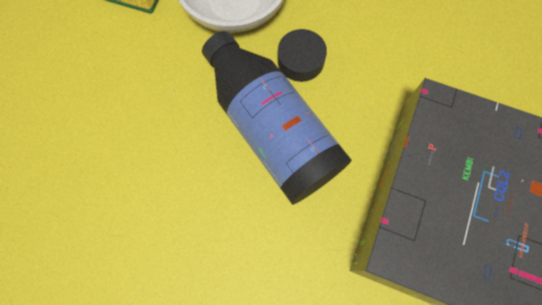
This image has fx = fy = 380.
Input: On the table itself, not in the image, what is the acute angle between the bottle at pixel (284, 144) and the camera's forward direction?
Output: around 35°
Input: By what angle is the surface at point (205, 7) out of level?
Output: around 30°
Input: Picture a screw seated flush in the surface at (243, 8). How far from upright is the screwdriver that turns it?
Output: around 0°
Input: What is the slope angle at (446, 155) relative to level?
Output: around 0°
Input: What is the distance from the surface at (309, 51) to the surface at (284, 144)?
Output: around 0.11 meters
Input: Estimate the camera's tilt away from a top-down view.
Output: around 17°
